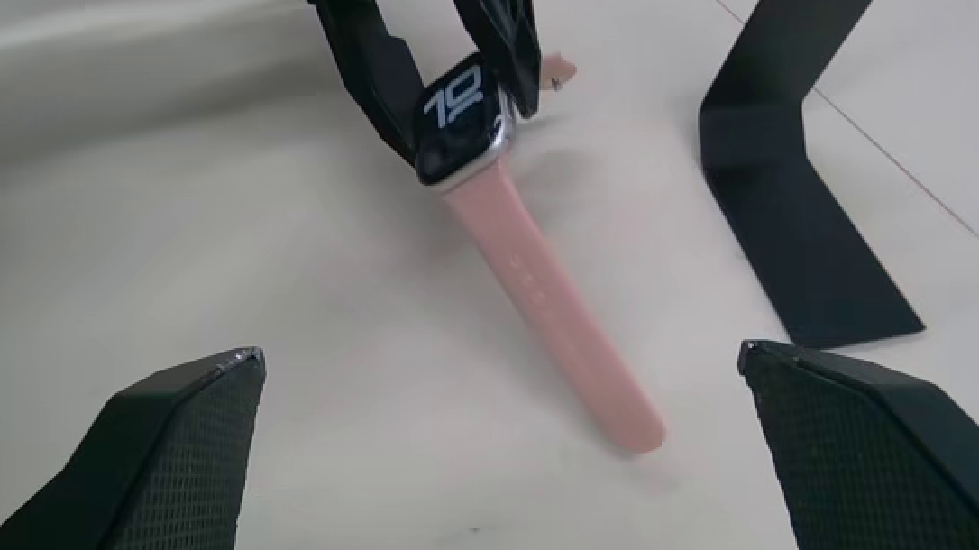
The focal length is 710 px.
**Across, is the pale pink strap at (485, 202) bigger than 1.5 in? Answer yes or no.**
no

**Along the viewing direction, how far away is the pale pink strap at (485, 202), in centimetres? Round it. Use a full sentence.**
The pale pink strap at (485, 202) sits 19 cm from the camera.

